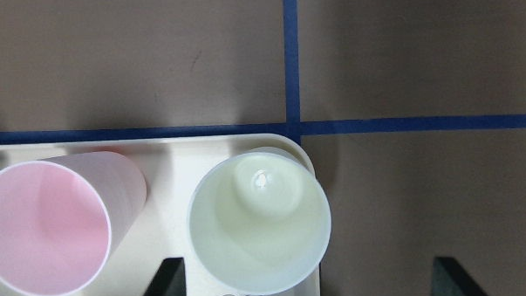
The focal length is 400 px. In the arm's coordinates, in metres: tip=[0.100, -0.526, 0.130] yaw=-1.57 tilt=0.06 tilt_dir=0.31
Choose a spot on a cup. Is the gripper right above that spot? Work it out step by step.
Cup: at (71, 206)
Going straight down, the gripper lands at: (304, 193)
Gap right in the picture ≈ -0.161 m
Gap up in the picture ≈ -0.005 m
Picture right, in the arm's axes = (cos(yaw), sin(yaw)) = (cos(-1.57), sin(-1.57)) = (0.001, -1.000)
Picture up, in the arm's axes = (-sin(yaw), cos(yaw)) = (1.000, 0.001)
Move = gap right × picture right + gap up × picture up = -0.161 × (0.001, -1.000) + (-0.005) × (1.000, 0.001) = (-0.005, 0.161) m
Goal = tip + move = (0.100, -0.526) + (-0.005, 0.161) = (0.095, -0.365) m
Distance to move = √((-0.005)² + 0.161²) = 0.161 m
Lined up (within 0.02 m)? 0.161 ≥ 0.02, so no
